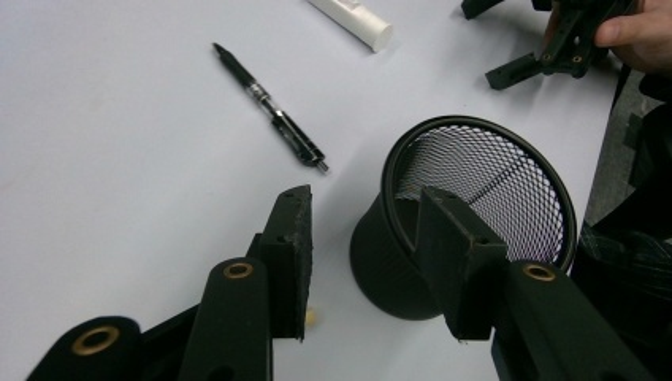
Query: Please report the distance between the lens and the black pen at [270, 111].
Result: 26.5 cm
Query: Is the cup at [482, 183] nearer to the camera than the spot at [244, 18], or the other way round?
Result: The cup at [482, 183]
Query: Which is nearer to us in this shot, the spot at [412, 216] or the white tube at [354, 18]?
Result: The spot at [412, 216]
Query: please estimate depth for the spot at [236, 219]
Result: 23.3 cm
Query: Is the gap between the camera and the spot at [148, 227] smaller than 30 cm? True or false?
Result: True
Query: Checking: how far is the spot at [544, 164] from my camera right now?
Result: 16.9 cm
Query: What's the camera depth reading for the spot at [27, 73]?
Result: 25.8 cm
